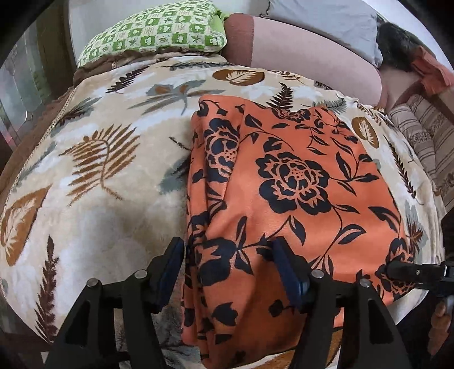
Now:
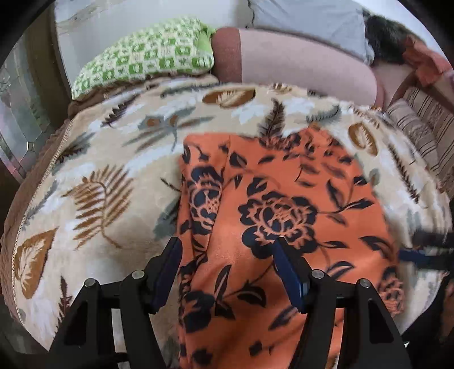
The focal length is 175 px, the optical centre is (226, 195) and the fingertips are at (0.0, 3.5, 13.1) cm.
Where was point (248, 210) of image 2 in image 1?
[266, 164]
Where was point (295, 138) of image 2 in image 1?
[305, 114]
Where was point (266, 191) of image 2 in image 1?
[281, 151]
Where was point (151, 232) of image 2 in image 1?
[157, 185]
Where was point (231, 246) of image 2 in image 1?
[249, 197]
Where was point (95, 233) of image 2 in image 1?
[93, 186]
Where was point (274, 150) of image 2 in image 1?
[286, 119]
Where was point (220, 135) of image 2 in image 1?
[236, 99]
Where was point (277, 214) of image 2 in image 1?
[292, 172]
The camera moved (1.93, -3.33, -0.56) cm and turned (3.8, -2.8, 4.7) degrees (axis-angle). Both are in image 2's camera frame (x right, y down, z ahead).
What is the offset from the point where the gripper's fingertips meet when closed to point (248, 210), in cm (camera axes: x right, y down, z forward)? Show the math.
Same point in image 1: (266, 164)
Lens distortion: small
Corrected for the turn = (266, 164) rotated by (-3.8, 2.8, -4.7) degrees = (272, 172)
Shift in y = 172 - 210 = -38 px
Pixels from centre = 172 - 195 = -23 px
Depth = (focal length * move down - pixels from centre * move ahead) / shift = (175 * (-3.33) - (-23) * (-0.56)) / (-38) = (-582.75 - 12.88) / (-38) = -595.63 / (-38) = 15.7 cm
Right of the camera = (x - centre x) * depth / focal length = (248 - 226) * 15.7 / 175 = 2.0 cm
Down from the camera = (y - centre y) * depth / focal length = (210 - 195) * 15.7 / 175 = 1.3 cm
Offset = (right, down, depth) - fingertips = (2.0, 1.3, 15.7) - (0.0, 3.5, 13.1) = (2.0, -2.2, 2.6) cm
Is that point where the fingertips would close? no
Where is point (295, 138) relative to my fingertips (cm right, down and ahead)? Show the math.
Same point in image 1: (305, 114)
Lens distortion: too large to triangulate
Depth ≈ 22.4 cm
Right of the camera ≈ 9.9 cm
Down from the camera ≈ -8.0 cm
Offset = (right, down, depth) - fingertips = (9.9, -8.0, 22.4) - (0.0, 3.5, 13.1) = (9.9, -11.5, 9.3) cm
Is that point where the fingertips would close? no
